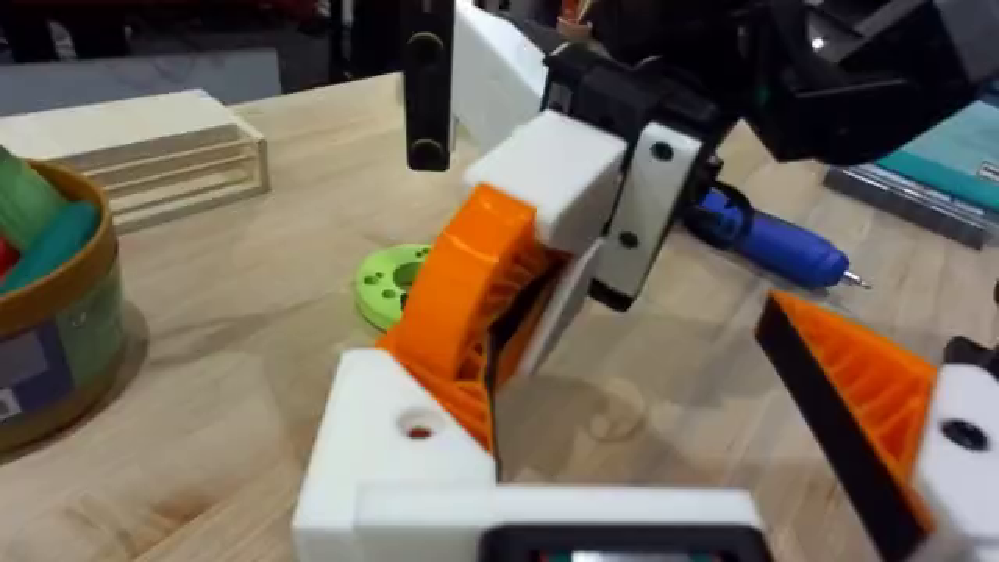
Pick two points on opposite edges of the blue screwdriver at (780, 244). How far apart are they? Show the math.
Physical size ≈ 4.8 cm
Edge pixels: (767, 269), (792, 223)
Size in pixels = √((792 - 767)² + (269 - 223)²) = 52 px
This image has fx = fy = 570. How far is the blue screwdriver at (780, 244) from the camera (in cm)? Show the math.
Depth = focal length × physical size / size in pixels = 570 × 4.8 / 52 = 52.6 cm
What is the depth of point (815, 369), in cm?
14.2
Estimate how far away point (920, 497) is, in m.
0.106
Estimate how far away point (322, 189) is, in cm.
52.1
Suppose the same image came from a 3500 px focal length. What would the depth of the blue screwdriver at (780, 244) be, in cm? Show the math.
Depth = focal length × physical size / size in pixels = 3500 × 4.8 / 52 = 323.1 cm
